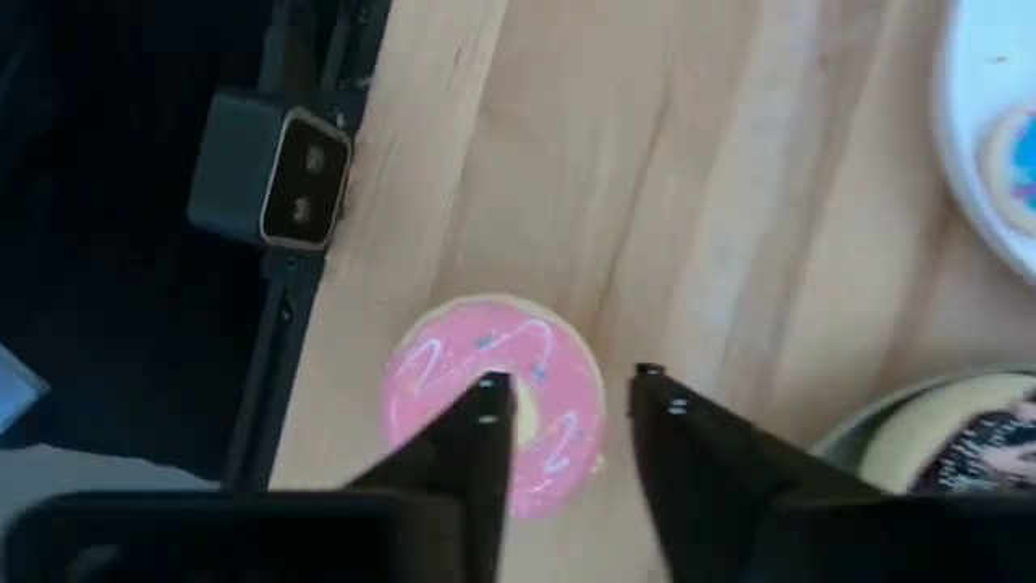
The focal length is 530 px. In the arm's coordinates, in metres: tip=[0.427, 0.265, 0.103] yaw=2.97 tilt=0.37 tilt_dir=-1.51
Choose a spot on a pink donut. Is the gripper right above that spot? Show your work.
Pink donut: pixel (554, 384)
Where the gripper would land: (568, 349)
Offset right in the picture ≈ -0.005 m
Offset up in the picture ≈ -0.012 m
Picture right, in the arm's axes = (cos(yaw), sin(yaw)) = (cos(2.97), sin(2.97)) = (-0.985, 0.171)
Picture up, in the arm's axes = (-sin(yaw), cos(yaw)) = (-0.171, -0.985)
Move = offset right × picture right + offset up × picture up = -0.005 × (-0.985, 0.171) + (-0.012) × (-0.171, -0.985) = (0.007, 0.011) m
New position = tip + move = (0.427, 0.265) + (0.007, 0.011) = (0.434, 0.276) m
Distance to move = √(0.007² + 0.011²) = 0.013 m
Lined up (within 0.02 m)? 0.013 < 0.02, so yes
